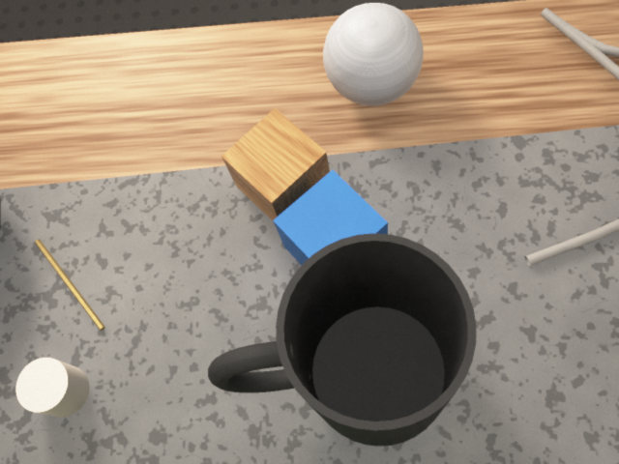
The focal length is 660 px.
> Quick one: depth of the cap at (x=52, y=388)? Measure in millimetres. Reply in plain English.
The scene depth at the cap at (x=52, y=388) is 327 mm.
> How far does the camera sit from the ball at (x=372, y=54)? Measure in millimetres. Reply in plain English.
The ball at (x=372, y=54) lies at roughly 348 mm from the camera.
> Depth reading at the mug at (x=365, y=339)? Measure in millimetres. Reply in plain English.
The mug at (x=365, y=339) sits 341 mm from the camera.
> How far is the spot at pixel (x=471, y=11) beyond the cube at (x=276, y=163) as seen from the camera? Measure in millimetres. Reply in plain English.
The depth of the spot at pixel (x=471, y=11) minus the depth of the cube at (x=276, y=163) comes out to 70 mm.
